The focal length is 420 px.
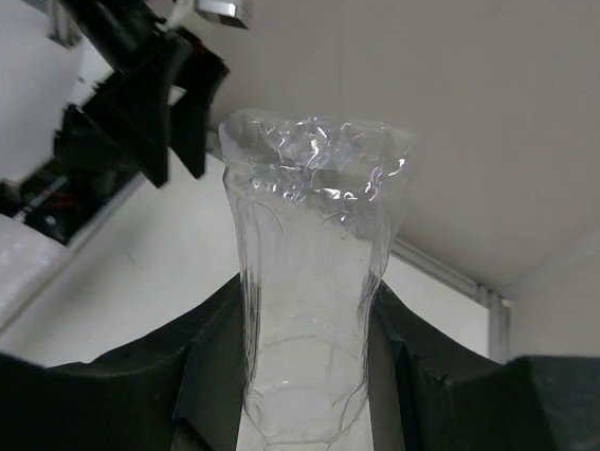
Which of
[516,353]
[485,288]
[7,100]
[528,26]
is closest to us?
[528,26]

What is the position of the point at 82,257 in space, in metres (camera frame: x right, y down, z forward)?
(-0.303, 0.045, 0.593)

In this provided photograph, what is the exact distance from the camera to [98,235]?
0.62m

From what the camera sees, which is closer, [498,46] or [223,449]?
[223,449]

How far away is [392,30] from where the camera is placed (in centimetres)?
63.1

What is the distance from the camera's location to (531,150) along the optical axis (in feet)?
2.25

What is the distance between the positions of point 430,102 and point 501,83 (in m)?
0.11

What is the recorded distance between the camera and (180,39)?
0.33 metres

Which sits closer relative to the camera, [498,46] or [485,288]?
[498,46]

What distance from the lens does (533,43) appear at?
1.896ft

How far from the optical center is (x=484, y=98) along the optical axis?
65.4 cm

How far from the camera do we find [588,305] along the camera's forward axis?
688 mm

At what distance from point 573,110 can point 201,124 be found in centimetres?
56.3

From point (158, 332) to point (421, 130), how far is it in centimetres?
70.6

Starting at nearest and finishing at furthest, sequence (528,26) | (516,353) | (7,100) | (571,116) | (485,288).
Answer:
(528,26)
(571,116)
(7,100)
(516,353)
(485,288)

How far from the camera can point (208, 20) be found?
0.38m

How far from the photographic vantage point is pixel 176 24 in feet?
1.20

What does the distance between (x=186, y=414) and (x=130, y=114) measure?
326 mm

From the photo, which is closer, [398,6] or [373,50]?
[398,6]

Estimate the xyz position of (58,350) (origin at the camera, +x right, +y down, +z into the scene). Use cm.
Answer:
(-29.2, 15.2, 51.5)

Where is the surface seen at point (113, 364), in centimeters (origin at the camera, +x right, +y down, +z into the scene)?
(-3.0, 2.3, 6.9)

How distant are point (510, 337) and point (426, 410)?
91.3 cm

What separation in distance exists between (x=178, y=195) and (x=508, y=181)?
589 mm
